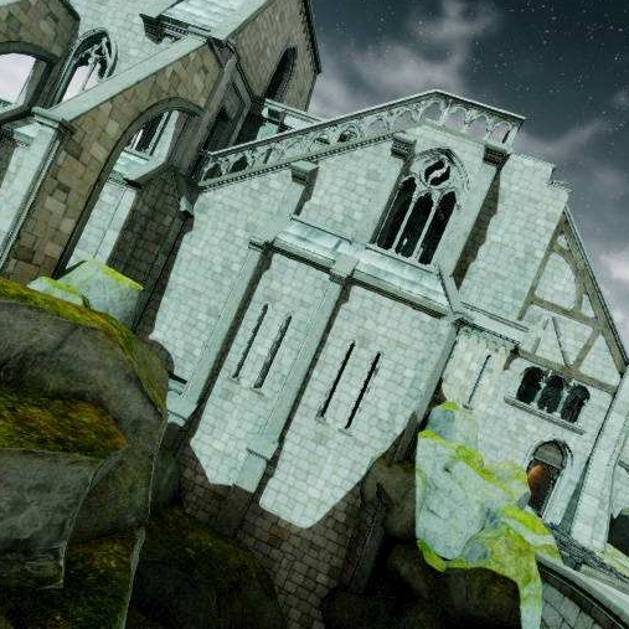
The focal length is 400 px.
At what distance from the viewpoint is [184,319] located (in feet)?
52.2

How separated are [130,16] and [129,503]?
19.5m

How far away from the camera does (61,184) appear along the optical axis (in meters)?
11.9

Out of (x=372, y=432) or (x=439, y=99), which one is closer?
(x=372, y=432)

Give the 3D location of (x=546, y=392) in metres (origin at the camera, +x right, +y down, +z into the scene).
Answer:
(13.91, 4.73, 23.04)

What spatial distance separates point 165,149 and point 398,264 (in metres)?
10.0

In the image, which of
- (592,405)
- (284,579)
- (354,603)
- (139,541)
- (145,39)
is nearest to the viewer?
(139,541)

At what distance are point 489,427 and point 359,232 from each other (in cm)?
994

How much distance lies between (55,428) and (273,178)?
13274 millimetres

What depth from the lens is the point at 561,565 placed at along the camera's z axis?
8682 mm

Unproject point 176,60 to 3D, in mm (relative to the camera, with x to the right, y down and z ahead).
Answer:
(-4607, -8513, 14157)

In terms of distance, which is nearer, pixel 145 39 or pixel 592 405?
pixel 592 405

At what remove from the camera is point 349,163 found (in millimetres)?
15885

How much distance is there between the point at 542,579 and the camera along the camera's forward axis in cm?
924

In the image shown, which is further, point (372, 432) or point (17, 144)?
point (17, 144)

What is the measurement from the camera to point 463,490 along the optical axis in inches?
450

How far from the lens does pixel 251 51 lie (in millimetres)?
18363

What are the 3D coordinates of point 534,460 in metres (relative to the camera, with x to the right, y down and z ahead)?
(9.39, 6.27, 16.25)

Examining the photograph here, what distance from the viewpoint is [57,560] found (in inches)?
183

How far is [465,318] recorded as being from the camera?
1289cm

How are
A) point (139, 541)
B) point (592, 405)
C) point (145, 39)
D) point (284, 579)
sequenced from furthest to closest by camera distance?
point (145, 39) > point (592, 405) > point (284, 579) > point (139, 541)

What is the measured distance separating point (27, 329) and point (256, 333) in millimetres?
9858

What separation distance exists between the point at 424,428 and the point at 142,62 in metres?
16.0
